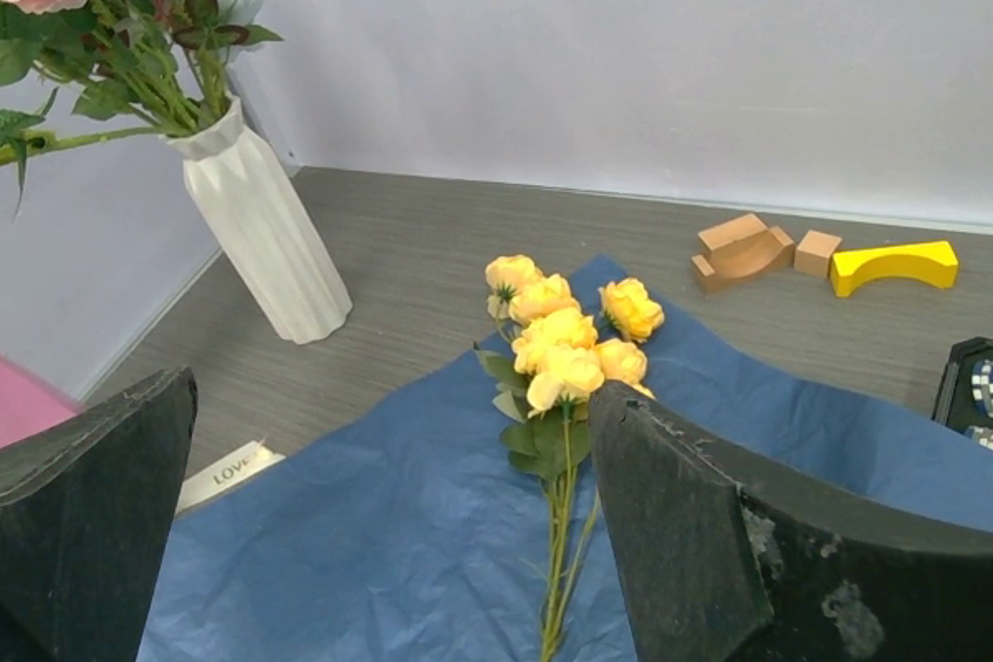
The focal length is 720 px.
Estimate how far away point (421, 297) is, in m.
0.70
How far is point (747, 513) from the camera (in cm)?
8.3
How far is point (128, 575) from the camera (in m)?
0.12
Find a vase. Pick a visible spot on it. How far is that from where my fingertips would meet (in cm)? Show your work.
Where the fingertips would meet: pixel (386, 394), depth ≈ 14.9 cm
Vase: pixel (244, 194), depth ≈ 58.6 cm
Forward = object depth - fingertip depth = 58.6 - 14.9 = 43.7 cm
Right of the fingertips ≈ -12.6 cm
Down from the fingertips ≈ -11.4 cm
Total distance = sqrt(forward^2 + right^2 + down^2) = sqrt(43.7^2 + (-12.6)^2 + (-11.4)^2) = 46.9 cm
